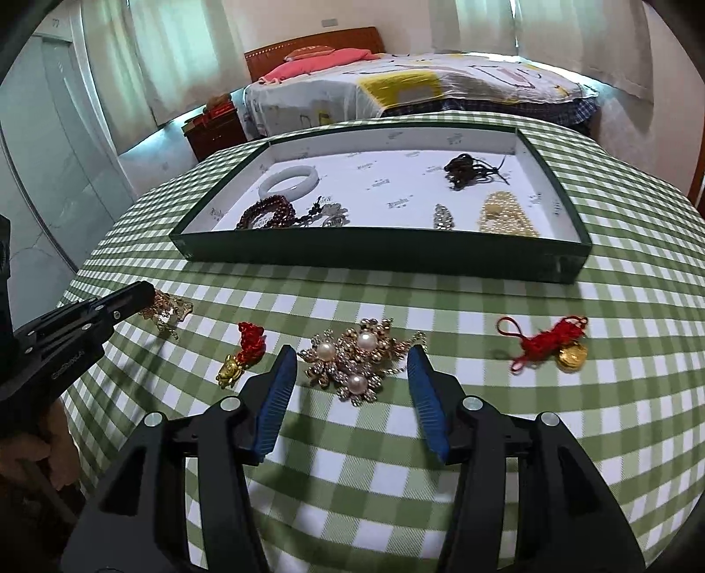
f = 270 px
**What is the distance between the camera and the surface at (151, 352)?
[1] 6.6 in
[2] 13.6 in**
1

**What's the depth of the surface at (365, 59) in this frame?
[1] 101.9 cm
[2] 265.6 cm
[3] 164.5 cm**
3

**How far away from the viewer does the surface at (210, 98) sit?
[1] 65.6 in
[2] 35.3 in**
1

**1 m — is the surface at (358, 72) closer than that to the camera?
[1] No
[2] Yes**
2

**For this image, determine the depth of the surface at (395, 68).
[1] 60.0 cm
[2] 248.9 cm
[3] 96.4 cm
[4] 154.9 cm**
1

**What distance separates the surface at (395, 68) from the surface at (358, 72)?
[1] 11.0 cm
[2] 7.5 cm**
1

